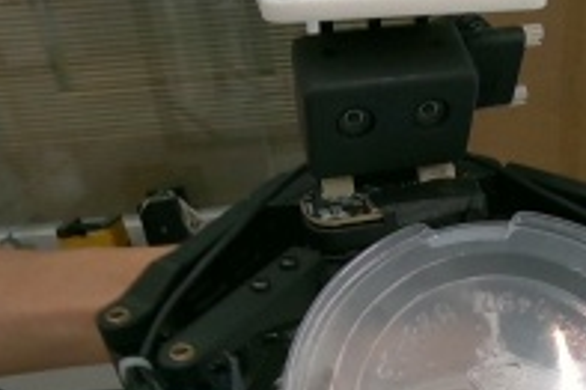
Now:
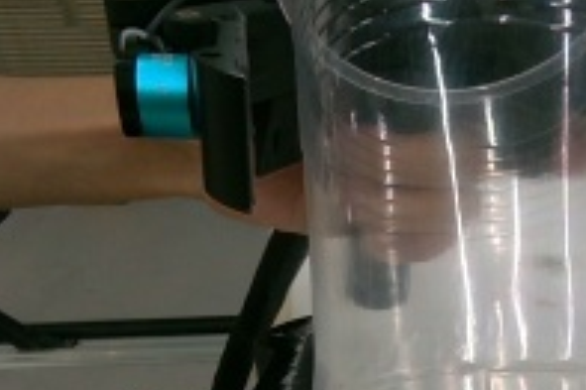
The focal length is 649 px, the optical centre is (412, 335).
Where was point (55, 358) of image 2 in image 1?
out of view
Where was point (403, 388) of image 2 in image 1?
moved
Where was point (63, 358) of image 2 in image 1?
out of view
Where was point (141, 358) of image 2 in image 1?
out of view
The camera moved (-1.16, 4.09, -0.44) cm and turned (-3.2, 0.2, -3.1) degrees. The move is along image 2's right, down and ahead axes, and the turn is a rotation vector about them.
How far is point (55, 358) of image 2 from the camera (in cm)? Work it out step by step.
In image 1: out of view, so can't triangulate
Depth by eye ≈ 136.0 cm
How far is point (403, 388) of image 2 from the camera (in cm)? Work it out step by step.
In image 1: it moved, so can't triangulate
Depth by eye ≈ 7.5 cm
